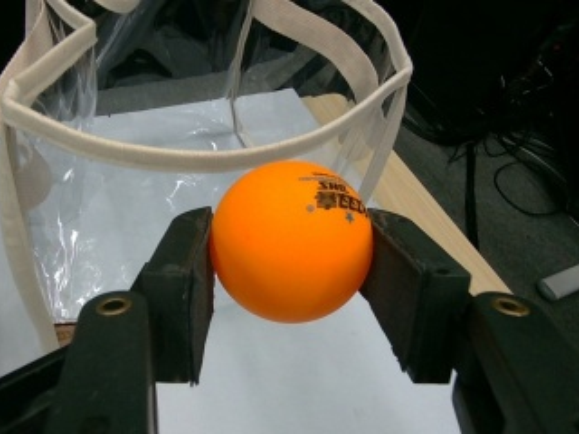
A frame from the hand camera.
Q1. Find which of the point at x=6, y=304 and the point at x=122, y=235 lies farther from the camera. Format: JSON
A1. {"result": "point at x=122, y=235"}

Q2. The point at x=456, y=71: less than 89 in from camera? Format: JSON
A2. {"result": true}

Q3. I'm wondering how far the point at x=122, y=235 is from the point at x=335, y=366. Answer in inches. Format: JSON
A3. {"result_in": 8.7}

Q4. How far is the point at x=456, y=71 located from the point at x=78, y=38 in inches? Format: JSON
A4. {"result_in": 60.5}

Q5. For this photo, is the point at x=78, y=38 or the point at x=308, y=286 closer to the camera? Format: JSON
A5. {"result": "point at x=308, y=286"}

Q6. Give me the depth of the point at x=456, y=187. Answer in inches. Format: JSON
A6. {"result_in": 58.5}

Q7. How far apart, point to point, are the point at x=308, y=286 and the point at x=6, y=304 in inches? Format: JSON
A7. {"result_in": 12.5}

